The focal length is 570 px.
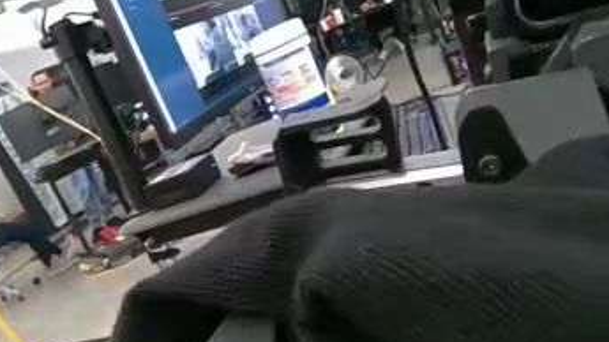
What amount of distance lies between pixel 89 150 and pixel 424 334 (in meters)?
4.75

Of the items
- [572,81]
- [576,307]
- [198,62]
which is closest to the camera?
[576,307]

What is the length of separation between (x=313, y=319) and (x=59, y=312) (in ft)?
13.67

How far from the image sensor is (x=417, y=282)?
2.96 inches

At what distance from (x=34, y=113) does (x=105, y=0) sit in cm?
412.9

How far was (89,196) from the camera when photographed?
4.58m

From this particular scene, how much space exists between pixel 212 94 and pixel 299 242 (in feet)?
3.18

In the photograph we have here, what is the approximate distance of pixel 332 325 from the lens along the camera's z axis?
85mm

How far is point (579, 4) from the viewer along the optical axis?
0.544 feet

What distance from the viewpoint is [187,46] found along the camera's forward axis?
100.1 centimetres

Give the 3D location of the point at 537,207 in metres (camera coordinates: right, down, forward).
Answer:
(0.033, 0.005, 0.087)

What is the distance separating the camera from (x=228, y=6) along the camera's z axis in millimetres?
1188

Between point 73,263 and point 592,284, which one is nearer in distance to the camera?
point 592,284

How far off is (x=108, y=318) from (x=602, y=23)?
357.1 centimetres

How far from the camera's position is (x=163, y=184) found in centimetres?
103.7

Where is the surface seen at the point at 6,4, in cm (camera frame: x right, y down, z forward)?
(-264.0, -148.8, 481.6)

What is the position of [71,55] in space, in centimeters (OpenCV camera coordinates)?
(-43.5, -21.7, 102.8)

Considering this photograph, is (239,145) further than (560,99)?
Yes

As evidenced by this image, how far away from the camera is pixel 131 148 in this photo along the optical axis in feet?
3.56

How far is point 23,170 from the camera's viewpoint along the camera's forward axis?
4450 mm

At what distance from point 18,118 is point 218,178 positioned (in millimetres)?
4017

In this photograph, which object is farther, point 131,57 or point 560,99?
point 131,57

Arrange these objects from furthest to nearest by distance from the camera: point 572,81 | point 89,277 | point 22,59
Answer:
point 22,59, point 89,277, point 572,81
